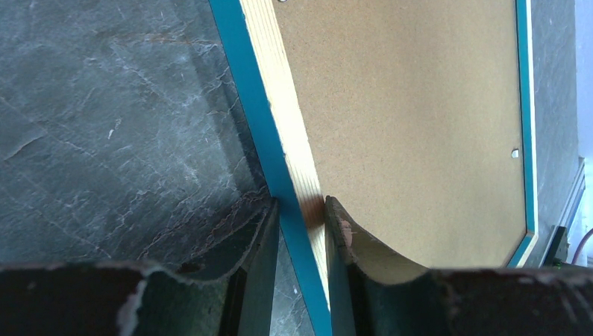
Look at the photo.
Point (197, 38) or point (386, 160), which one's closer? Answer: Point (197, 38) sits closer.
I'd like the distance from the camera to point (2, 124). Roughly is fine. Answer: Around 9 centimeters.
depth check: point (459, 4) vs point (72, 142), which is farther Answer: My answer is point (459, 4).
